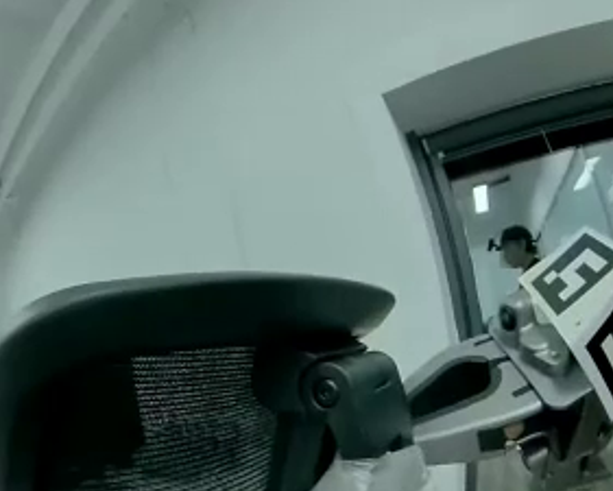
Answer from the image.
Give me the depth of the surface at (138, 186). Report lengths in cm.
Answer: About 153.7 cm
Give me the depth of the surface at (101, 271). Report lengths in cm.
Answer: About 164.0 cm
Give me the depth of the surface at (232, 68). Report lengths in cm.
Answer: About 130.8 cm
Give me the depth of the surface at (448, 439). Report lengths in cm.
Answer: About 16.9 cm
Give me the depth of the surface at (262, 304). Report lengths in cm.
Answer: About 12.2 cm
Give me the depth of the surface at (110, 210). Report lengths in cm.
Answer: About 165.8 cm
